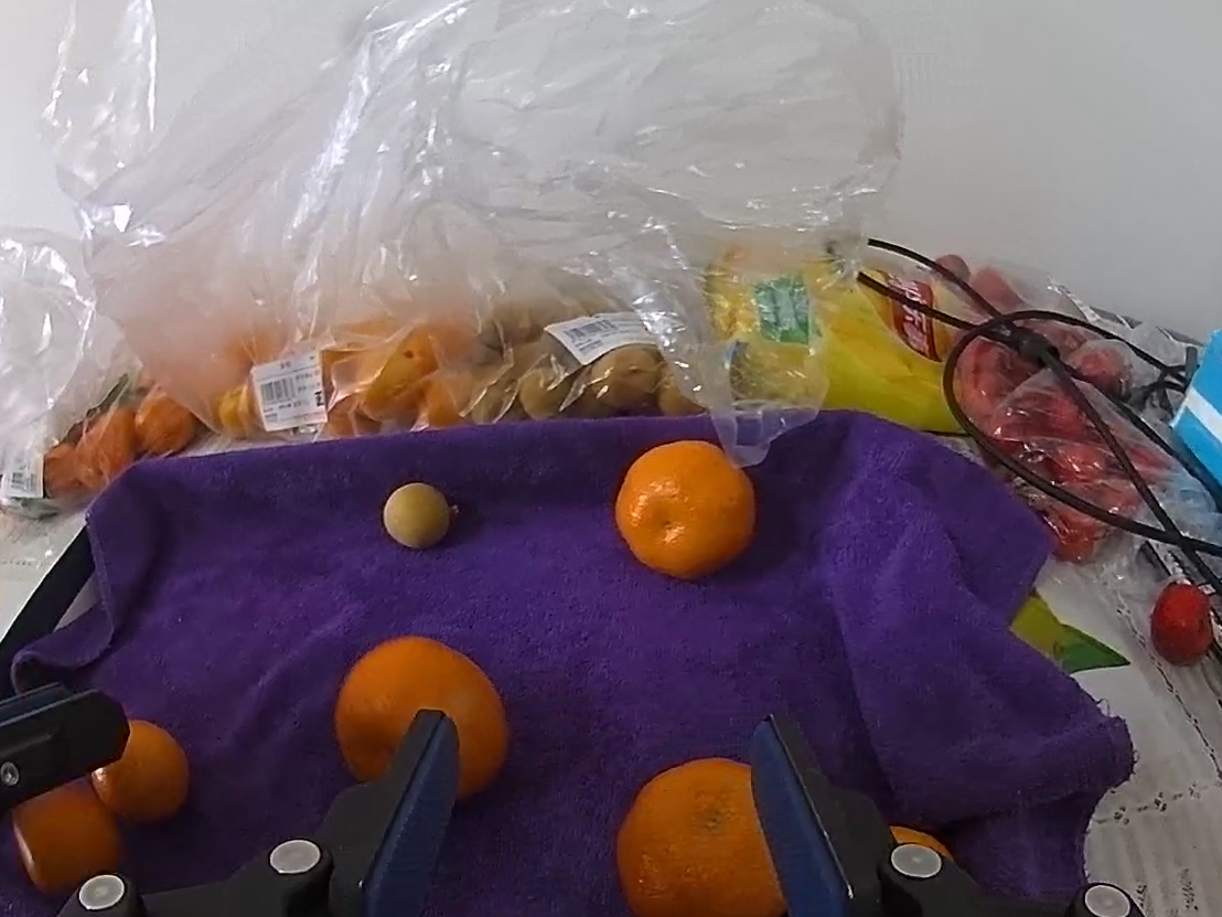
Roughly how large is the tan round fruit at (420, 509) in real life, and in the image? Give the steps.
True size ≈ 2.5 cm
Edges: (402, 546), (432, 486)
Apparent size = √((432 − 402)² + (546 − 486)²) = 67 px
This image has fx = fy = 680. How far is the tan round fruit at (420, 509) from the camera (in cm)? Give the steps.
Distance from the camera = focal length × true size / apparent size = 680 × 2.5 / 67 = 25.4 cm
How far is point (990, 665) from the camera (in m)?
0.143
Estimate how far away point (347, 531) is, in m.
0.259
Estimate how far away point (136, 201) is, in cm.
12.7
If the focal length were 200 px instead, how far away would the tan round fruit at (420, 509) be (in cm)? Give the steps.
Distance from the camera = focal length × true size / apparent size = 200 × 2.5 / 67 = 7.5 cm
